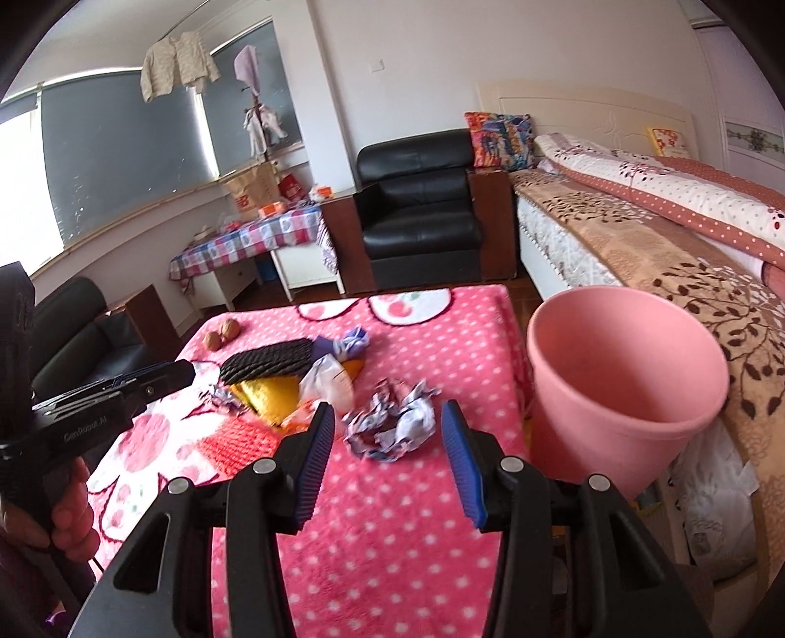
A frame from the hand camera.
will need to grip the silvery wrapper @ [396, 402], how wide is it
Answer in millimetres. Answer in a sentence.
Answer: The width across the silvery wrapper @ [396, 402] works out to 76 millimeters.
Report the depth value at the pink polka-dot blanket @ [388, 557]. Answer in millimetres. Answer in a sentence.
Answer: The estimated depth of the pink polka-dot blanket @ [388, 557] from the camera is 155 millimeters.
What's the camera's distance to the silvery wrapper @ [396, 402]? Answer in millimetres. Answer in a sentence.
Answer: In camera coordinates, the silvery wrapper @ [396, 402] has a depth of 243 millimeters.
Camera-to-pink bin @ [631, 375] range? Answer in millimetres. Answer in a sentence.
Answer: The distance from the camera to the pink bin @ [631, 375] is 305 millimeters.
